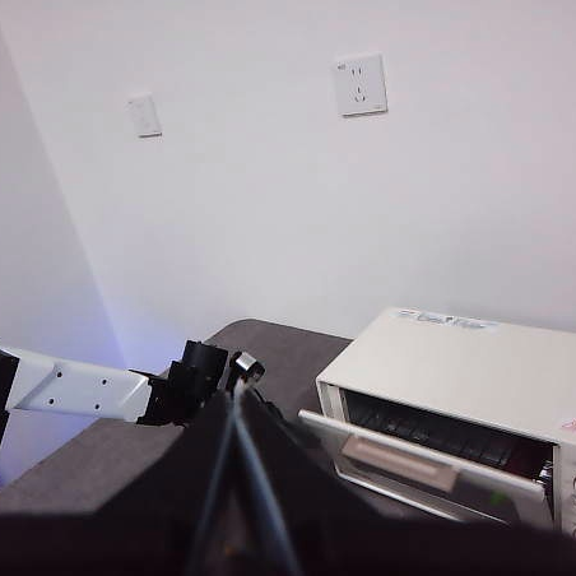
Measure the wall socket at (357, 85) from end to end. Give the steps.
Physical size ≈ 8.1 cm
Opposite edges: (335, 88), (384, 82)
Apparent size = √((384 - 335)² + (88 - 82)²) = 49 px
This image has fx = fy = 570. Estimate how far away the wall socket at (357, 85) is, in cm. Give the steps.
Distance = focal length × physical size / apparent size = 570 × 8.1 / 49 = 94.2 cm
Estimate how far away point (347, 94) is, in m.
0.927
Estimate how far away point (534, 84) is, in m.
0.758
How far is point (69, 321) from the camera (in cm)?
170.0
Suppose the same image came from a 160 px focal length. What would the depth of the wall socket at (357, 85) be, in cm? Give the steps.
Distance = focal length × physical size / apparent size = 160 × 8.1 / 49 = 26.4 cm
